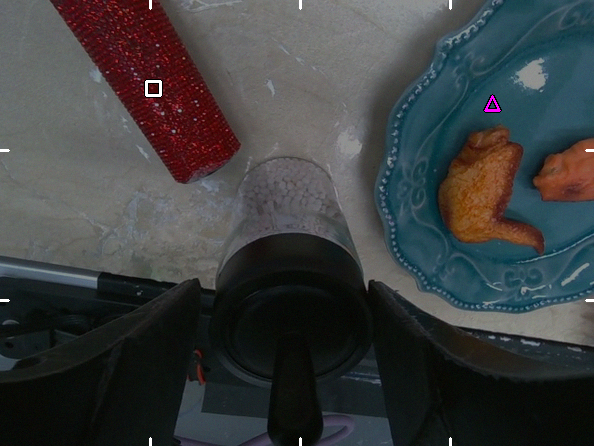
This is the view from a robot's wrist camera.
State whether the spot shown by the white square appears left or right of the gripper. left
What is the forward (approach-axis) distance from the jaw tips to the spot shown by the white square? approx. 66 mm
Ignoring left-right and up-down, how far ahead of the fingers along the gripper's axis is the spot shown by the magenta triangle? approx. 98 mm
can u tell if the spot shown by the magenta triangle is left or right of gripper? right
